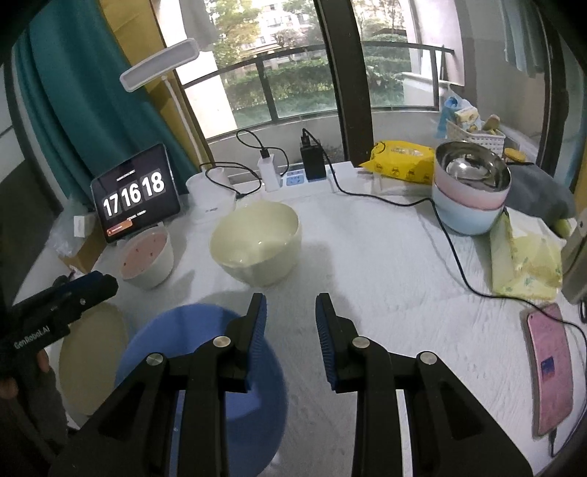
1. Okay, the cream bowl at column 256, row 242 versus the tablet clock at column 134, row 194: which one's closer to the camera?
The cream bowl
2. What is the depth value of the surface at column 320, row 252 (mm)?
Approximately 311mm
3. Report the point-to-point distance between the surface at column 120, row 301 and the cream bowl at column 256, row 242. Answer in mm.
Approximately 283mm
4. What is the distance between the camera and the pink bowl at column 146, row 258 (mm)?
Approximately 367mm
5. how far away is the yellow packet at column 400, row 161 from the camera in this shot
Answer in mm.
Approximately 335mm
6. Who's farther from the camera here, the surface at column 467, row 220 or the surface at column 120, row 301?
The surface at column 120, row 301
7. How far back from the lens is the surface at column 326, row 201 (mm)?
Approximately 394mm
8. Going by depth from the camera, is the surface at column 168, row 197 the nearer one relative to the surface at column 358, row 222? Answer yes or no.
No
